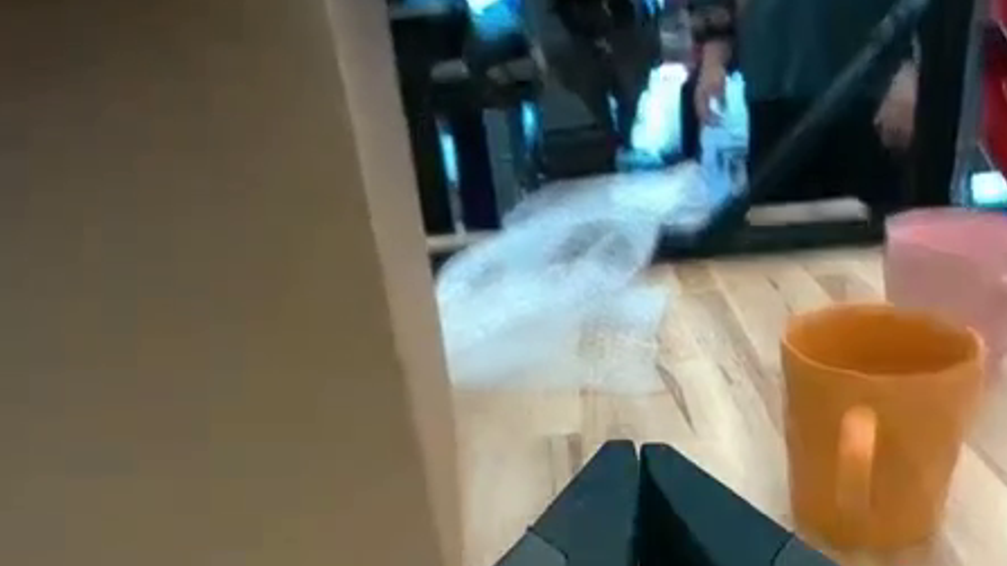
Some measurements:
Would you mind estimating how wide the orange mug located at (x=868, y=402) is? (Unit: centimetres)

7.6 centimetres

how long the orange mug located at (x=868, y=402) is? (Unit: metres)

0.119 metres

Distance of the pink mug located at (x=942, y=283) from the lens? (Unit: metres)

0.452 metres

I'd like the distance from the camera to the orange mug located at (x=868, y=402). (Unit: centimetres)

30.4 centimetres

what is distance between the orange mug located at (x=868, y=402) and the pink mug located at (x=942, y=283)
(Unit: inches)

7.6 inches

